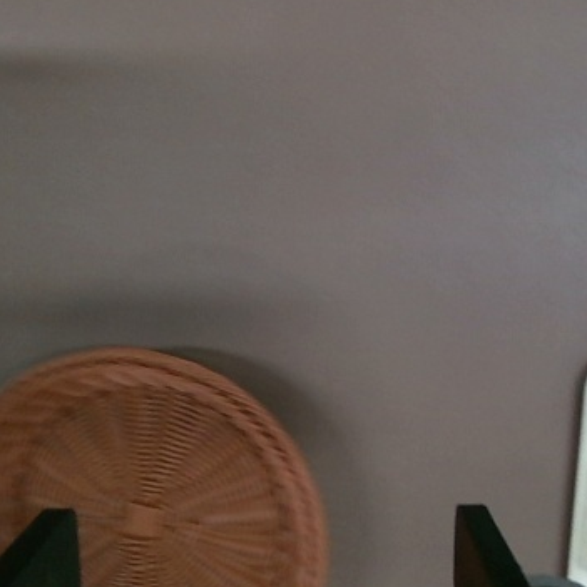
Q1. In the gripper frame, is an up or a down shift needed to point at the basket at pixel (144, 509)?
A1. Down

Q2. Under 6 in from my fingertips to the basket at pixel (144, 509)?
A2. No

